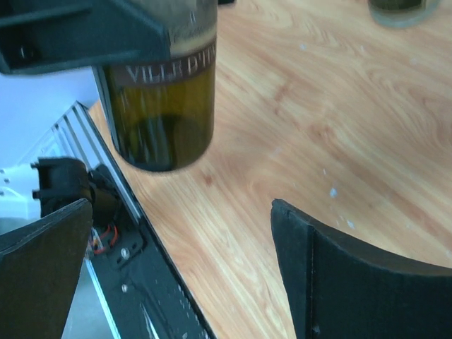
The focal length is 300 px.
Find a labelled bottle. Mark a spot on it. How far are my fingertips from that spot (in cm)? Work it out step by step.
Where the fingertips would meet: at (180, 207), depth: about 14.9 cm
Labelled bottle: at (159, 107), depth: about 16.4 cm
Ahead = object depth - fingertip depth = 16.4 - 14.9 = 1.5 cm
Right of the fingertips: about -1.2 cm
Down from the fingertips: about -5.2 cm
Distance = sqrt(ahead^2 + right^2 + down^2) = sqrt(1.5^2 + (-1.2)^2 + (-5.2)^2) = 5.5 cm
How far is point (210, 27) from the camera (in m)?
0.148
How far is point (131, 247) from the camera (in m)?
0.475
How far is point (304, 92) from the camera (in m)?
0.431
